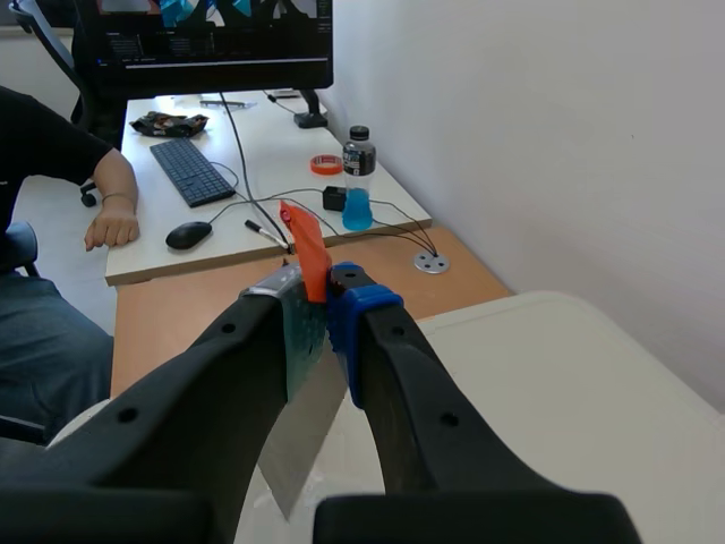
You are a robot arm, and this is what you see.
(1) How far is the bottle seen at <359, 183> from me, looking through this camera (millimetres)?
Solution: 956 millimeters
(2) How far is the keyboard seen at <194, 170> from me, looking through this camera (millimetres)?
Solution: 1177 millimeters
(3) How far is pixel <374, 185> from me, looking through this camera (millimetres)?
Solution: 1168 millimeters
(4) How far is pixel <253, 33> from me, looking through this camera (millimetres)?
Solution: 1157 millimeters
(5) How far is pixel <645, 184> from me, looking through this camera (millimetres)?
Solution: 560 millimeters
(6) How far is pixel <146, 441> from me, looking through this camera (millimetres)?
Solution: 60 millimeters
(7) Which one is deeper in the image, pixel <510, 415> or pixel <617, 351>?
Solution: Pixel <617, 351>
(8) how far between the bottle seen at <359, 183> and pixel <374, 185>
(in millimetres)
Solution: 217 millimeters
